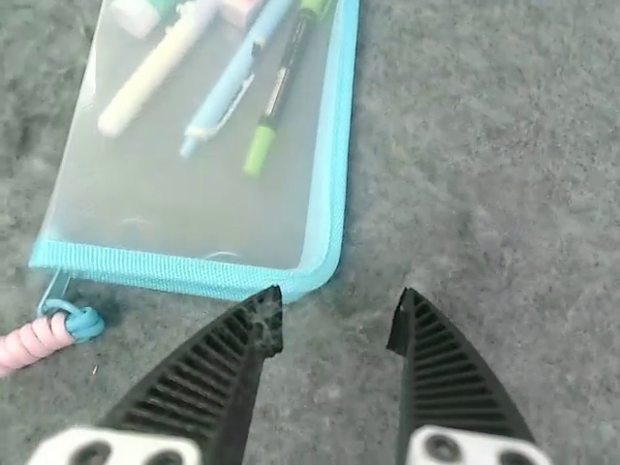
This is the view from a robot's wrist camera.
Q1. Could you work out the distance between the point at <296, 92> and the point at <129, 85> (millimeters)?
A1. 85

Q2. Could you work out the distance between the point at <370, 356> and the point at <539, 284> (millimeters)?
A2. 101

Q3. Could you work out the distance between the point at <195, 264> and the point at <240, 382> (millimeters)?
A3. 88

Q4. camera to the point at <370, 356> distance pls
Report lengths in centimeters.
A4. 20.9

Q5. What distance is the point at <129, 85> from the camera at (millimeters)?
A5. 222

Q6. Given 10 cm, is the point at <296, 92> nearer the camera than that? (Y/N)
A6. N.

